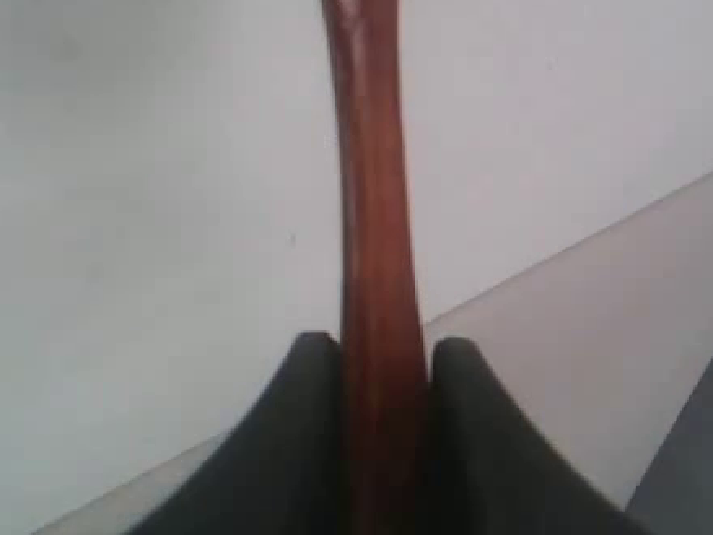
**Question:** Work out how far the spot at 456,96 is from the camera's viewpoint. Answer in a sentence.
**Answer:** That's 345 mm.

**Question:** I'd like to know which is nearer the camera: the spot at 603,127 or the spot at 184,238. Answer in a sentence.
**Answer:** The spot at 184,238 is in front.

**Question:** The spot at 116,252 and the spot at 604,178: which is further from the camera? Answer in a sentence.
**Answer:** The spot at 604,178 is farther.

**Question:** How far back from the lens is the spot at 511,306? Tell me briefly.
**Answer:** Roughly 539 mm.

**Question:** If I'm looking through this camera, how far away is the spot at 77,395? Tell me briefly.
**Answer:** Looks like 340 mm.

